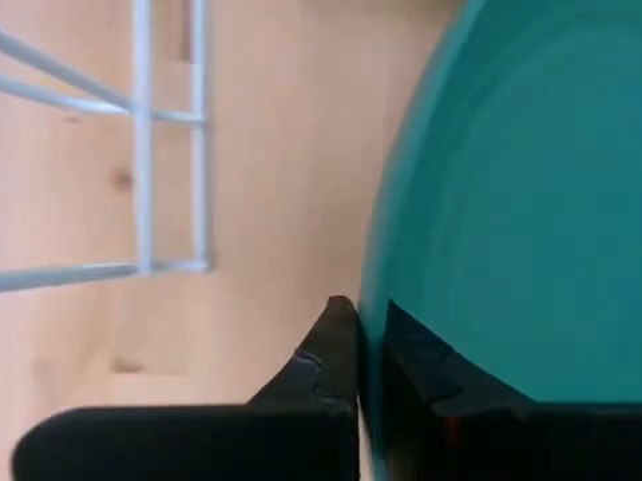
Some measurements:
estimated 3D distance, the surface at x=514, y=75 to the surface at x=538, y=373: 3.7 inches
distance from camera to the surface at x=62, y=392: 8.2 inches
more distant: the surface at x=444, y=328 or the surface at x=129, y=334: the surface at x=129, y=334
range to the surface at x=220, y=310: 8.1 inches
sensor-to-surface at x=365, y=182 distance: 8.1 inches
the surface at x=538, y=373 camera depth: 5.5 inches
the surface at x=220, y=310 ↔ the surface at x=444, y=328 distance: 4.5 inches
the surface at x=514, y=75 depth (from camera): 4.9 inches
